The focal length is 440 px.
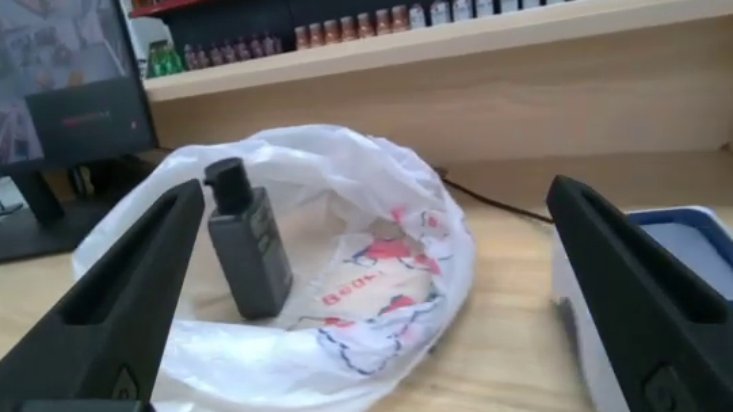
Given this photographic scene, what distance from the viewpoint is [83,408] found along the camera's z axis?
60 mm

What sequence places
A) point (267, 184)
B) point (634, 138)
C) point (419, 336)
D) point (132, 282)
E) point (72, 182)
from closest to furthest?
1. point (132, 282)
2. point (419, 336)
3. point (267, 184)
4. point (634, 138)
5. point (72, 182)

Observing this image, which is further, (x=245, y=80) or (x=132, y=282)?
(x=245, y=80)

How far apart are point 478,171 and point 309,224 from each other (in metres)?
0.223

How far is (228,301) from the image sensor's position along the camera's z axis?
0.380 metres

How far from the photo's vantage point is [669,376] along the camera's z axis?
7.9 cm

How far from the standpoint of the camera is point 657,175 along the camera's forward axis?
462mm

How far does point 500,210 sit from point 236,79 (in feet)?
1.121

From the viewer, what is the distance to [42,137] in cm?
57.2

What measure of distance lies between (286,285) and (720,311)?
1.110 feet

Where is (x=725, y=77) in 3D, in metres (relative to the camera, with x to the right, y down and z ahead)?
(0.351, -0.125, 0.449)

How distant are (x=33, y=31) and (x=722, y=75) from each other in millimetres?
784

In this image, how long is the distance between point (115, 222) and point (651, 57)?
1.704 ft

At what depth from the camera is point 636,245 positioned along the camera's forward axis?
9.8cm

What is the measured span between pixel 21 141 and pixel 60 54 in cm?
13.1

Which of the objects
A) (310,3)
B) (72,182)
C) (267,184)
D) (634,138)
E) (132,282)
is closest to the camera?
(132,282)

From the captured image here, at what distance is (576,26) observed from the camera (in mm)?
390

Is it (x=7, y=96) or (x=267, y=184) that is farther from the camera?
(x=7, y=96)

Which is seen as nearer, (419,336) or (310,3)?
(419,336)

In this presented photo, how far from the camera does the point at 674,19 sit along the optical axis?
36.8 centimetres

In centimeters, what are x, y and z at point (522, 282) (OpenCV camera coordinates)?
(12.2, 6.0, 35.3)

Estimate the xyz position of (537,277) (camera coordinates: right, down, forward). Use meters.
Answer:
(0.135, 0.057, 0.356)

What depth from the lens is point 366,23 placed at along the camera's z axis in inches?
73.99
